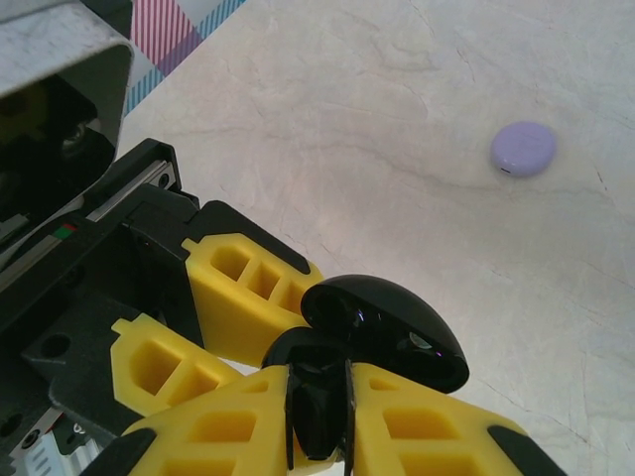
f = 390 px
- Determine the distance from the surface at x=152, y=59 to the lavender case at x=523, y=149. (in millimeters) Digits only.
= 545
- Work out how far the black earbud at x=318, y=411 is from the camera's viewpoint. (in millimeters) Digits only.
= 84
- What is the distance between the camera and the lavender case at x=523, y=149? (in millimeters) Digits only.
= 329
- Work out how far the surface at x=165, y=279 is from the camera's viewpoint. (in millimeters) Digits only.
= 118
